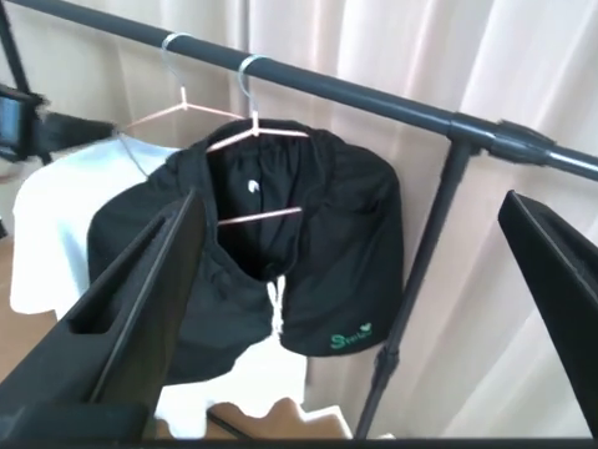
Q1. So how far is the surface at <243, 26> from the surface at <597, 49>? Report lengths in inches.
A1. about 20.8 in

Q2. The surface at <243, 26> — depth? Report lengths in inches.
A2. about 27.3 in

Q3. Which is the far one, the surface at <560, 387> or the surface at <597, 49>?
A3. the surface at <560, 387>

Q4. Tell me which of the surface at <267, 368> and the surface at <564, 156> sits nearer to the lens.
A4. the surface at <564, 156>

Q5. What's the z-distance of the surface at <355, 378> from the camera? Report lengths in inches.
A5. about 46.6 in

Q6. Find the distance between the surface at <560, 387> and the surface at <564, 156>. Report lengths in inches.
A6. about 27.0 in

